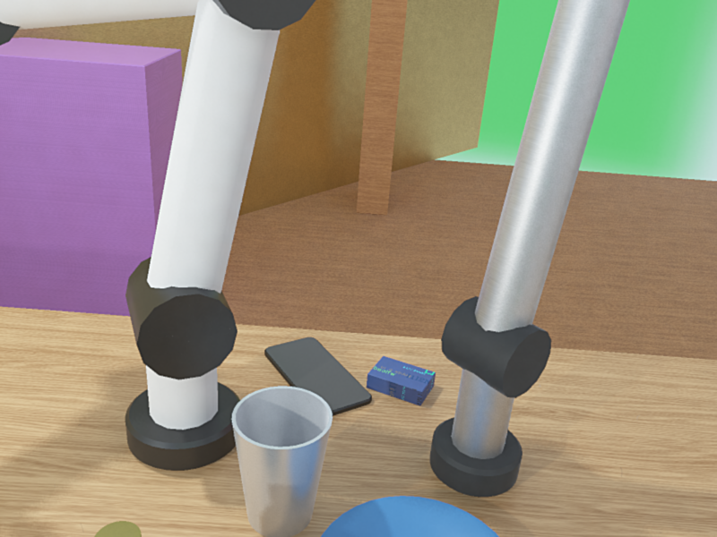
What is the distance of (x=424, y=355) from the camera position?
88.0cm

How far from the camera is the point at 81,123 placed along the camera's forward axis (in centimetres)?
226.7

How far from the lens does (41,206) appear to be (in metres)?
2.402

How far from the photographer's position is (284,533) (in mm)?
587

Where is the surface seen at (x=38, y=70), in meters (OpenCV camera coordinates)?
(-1.068, -0.662, 2.195)

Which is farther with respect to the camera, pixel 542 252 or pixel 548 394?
pixel 548 394

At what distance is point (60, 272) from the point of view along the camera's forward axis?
2.515 m

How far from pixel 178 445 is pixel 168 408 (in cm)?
3.7

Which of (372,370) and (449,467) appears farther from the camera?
(372,370)

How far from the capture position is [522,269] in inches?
22.54

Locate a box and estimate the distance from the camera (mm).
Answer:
(401,380), 786 mm

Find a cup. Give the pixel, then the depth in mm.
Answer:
[280,469], 542 mm

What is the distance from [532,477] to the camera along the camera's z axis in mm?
683

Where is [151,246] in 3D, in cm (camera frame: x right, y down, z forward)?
(-77.1, -8.2, 245.8)

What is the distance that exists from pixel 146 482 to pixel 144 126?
1848mm

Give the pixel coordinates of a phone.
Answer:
(318,373)

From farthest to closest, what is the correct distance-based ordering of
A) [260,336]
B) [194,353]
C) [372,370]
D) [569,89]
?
[260,336]
[372,370]
[194,353]
[569,89]

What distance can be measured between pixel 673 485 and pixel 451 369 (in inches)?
11.20

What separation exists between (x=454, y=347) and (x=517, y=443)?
0.140m

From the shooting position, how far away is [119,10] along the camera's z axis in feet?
1.833
